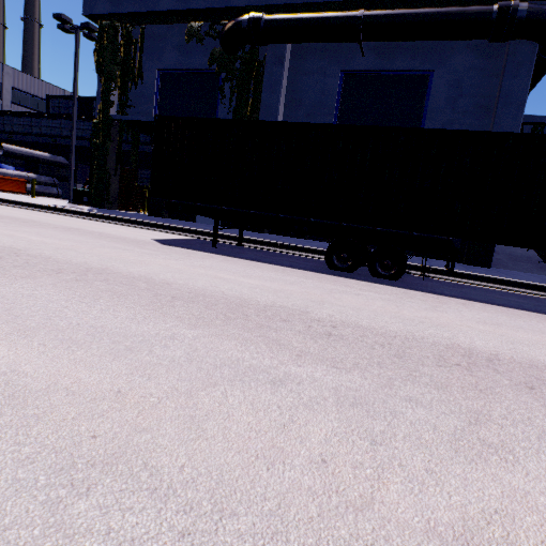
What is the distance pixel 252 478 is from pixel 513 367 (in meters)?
2.93

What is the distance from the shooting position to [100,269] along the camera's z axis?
535 cm

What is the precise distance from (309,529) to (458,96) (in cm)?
1642

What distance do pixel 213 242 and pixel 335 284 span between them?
4.83m

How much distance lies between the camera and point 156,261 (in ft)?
21.7

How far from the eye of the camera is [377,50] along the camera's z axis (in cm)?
1439

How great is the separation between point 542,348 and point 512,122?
12.3 metres

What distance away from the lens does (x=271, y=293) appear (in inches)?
200

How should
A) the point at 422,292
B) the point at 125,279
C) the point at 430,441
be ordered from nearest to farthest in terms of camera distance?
the point at 430,441 → the point at 125,279 → the point at 422,292

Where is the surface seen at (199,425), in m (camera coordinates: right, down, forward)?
(-0.37, 0.79, 1.83)

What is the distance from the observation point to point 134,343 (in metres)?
2.79

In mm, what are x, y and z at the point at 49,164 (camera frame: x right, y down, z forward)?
(-20173, -9905, 32848)

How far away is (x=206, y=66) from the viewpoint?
17545 millimetres

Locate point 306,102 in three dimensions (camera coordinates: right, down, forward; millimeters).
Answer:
(1616, -7951, 15786)

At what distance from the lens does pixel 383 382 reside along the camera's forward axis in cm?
254

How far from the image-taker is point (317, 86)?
50.9ft

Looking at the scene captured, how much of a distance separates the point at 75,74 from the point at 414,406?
2496 centimetres

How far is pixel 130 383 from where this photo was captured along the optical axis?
7.14 feet

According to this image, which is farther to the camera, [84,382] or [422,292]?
[422,292]

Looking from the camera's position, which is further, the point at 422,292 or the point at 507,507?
the point at 422,292

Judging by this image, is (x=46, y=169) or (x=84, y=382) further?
(x=46, y=169)

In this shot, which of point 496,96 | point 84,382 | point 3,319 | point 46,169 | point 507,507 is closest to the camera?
point 507,507

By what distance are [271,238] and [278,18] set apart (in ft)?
30.2
